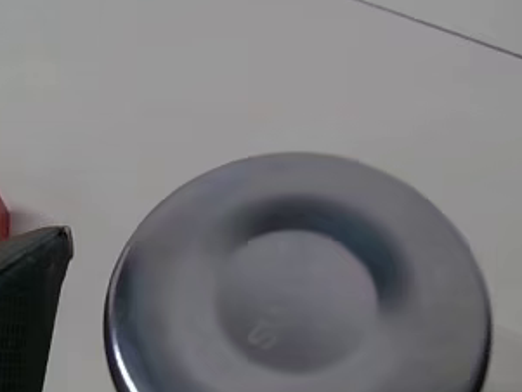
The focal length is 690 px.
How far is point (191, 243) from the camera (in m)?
0.093
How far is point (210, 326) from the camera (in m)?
0.086
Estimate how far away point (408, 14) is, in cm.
24.1
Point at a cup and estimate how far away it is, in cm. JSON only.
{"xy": [297, 366], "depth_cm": 8.3}
